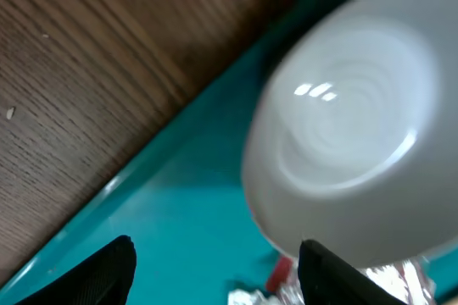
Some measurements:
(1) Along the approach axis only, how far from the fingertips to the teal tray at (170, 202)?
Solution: It's 2.3 inches.
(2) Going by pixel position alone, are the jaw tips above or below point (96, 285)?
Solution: The jaw tips appear above point (96, 285) in the frame.
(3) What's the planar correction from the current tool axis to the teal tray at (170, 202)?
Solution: The gripper should go 1.0 inches left and 0.9 inches down.
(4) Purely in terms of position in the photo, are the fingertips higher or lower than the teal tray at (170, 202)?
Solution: In the photo, the fingertips appear lower than the teal tray at (170, 202).
